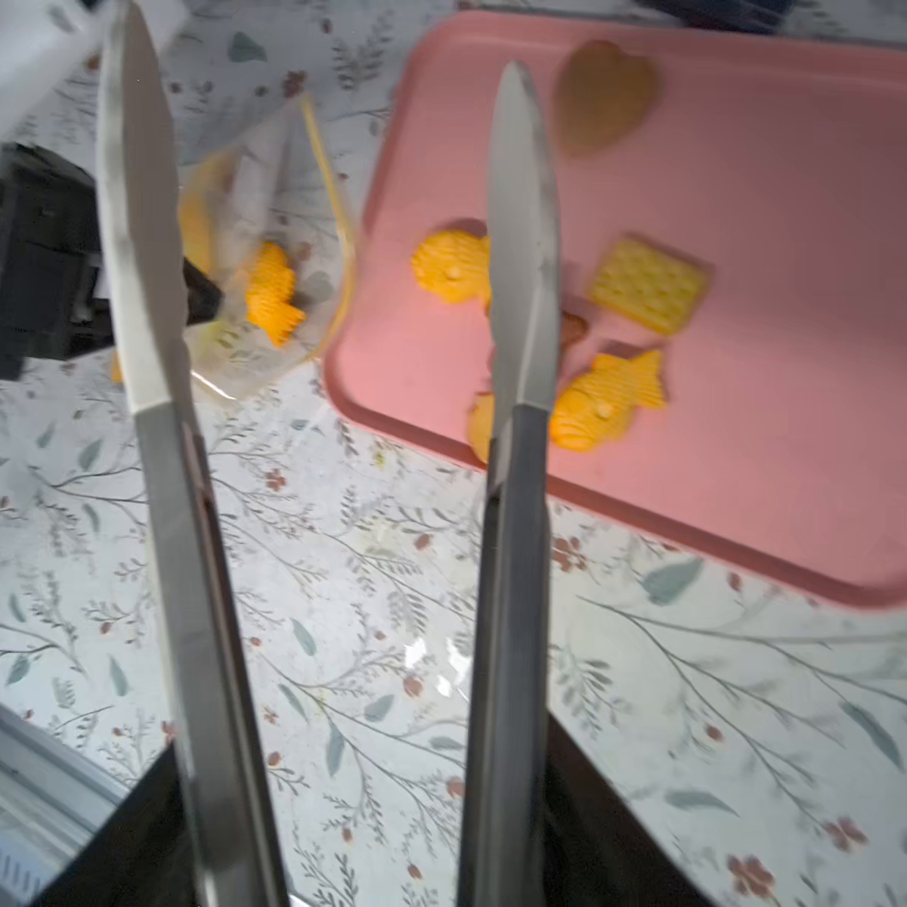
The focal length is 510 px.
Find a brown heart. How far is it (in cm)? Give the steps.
Pixel: (607, 94)
Opposite edges: (557, 83), (638, 124)
Size in pixels = sqrt((638 - 557)^2 + (124 - 83)^2) = 91 px
Real size: about 4.6 cm
Distance from the camera = focal length * real size / size in pixels = 510 * 4.6 / 91 = 25.8 cm
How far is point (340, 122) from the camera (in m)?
0.312
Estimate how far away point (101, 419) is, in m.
0.372
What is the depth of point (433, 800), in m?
0.295
